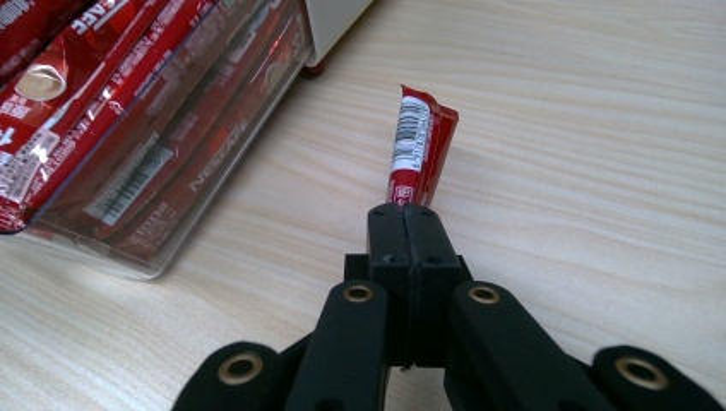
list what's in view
black gripper, red packets, clear container, wood-grain table
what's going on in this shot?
A black gripper is at a red stick packet on a light wood-grain table, with a clear container of more red packets at the upper left.
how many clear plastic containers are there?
There is one clear plastic container.
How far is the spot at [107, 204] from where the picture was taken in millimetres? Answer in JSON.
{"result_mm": 121}
